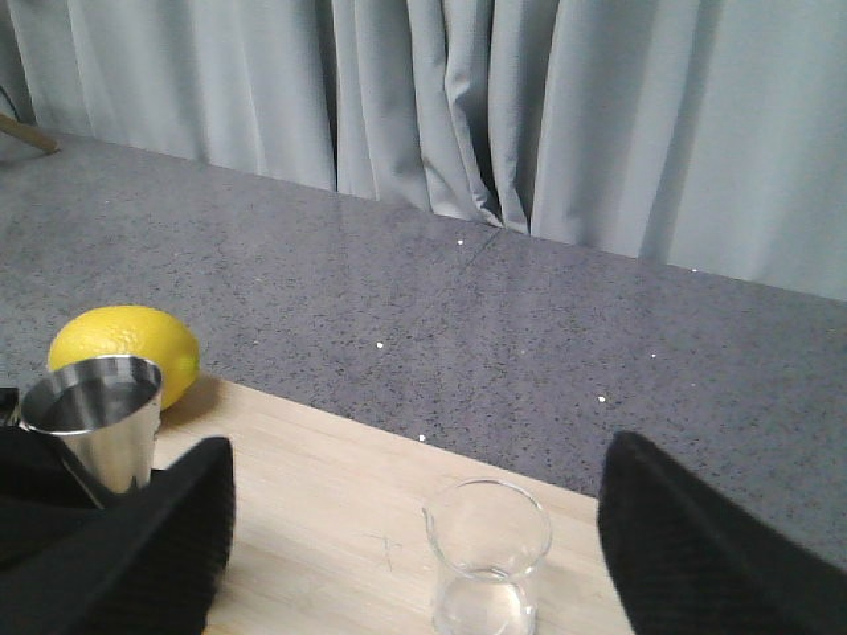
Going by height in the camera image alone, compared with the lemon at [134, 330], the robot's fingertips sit lower.
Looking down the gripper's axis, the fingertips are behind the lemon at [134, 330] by 23.4cm.
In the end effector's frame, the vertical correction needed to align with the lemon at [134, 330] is 6.8cm down.
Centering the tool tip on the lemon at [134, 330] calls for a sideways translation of 15.9cm to the left.
